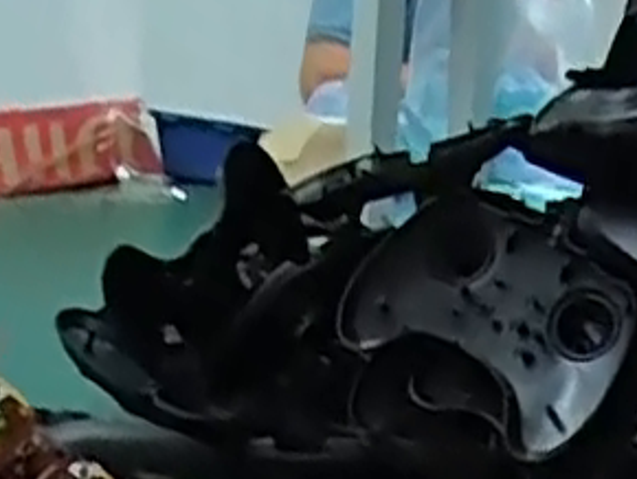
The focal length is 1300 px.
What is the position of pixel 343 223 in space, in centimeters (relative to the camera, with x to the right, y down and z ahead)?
(1.2, -0.8, 63.8)

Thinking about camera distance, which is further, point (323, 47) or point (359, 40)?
point (323, 47)

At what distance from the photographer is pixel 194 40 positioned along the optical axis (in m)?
1.897

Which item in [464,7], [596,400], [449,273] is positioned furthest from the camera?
[464,7]

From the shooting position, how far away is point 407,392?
1.897 feet

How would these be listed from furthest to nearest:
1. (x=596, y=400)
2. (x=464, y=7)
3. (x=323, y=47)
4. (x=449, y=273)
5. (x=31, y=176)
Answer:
(x=323, y=47), (x=31, y=176), (x=464, y=7), (x=449, y=273), (x=596, y=400)

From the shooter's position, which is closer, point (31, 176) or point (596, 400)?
point (596, 400)

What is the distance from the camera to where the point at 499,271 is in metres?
0.588

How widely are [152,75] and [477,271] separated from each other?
1.476 metres

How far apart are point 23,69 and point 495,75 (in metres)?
1.107

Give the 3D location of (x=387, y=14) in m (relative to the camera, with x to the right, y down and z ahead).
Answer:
(0.057, -0.185, 1.072)

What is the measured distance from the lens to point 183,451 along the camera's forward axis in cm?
50.9

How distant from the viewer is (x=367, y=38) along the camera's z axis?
1087mm

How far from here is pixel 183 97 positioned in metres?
2.043

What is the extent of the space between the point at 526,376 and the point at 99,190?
2.373ft

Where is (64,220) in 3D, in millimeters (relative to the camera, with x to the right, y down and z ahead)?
(-223, -16, 1171)

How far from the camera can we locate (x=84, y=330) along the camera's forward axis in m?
0.657

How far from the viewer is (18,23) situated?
1983 millimetres

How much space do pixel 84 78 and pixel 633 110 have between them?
1539mm

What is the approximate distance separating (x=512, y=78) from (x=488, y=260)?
0.587 meters

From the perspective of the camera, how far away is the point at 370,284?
59.0 cm

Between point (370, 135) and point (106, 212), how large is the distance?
28.0cm

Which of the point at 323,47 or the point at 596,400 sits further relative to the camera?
the point at 323,47
